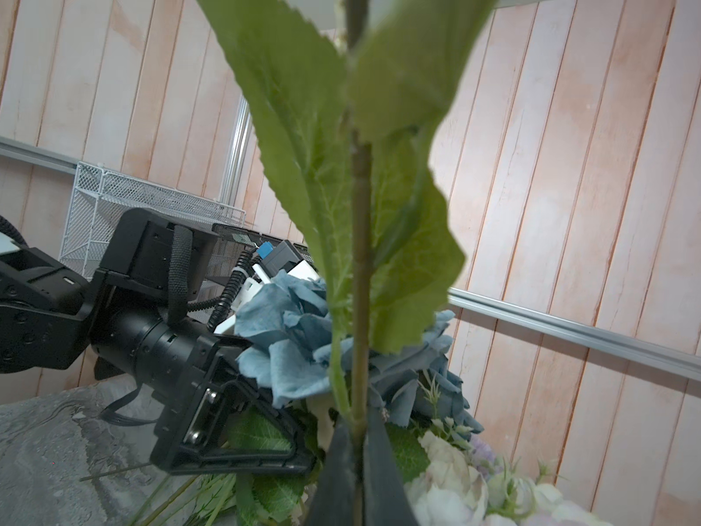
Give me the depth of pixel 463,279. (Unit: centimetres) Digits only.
59.1
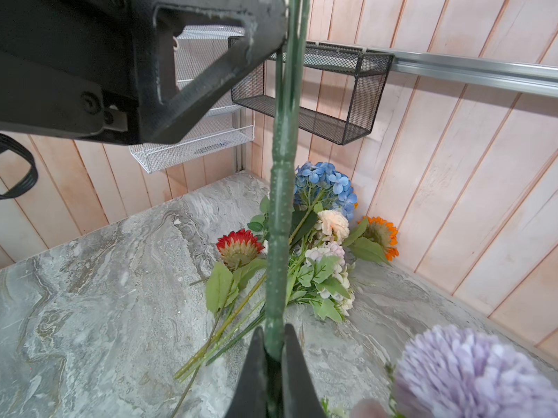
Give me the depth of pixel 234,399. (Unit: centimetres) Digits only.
6.1
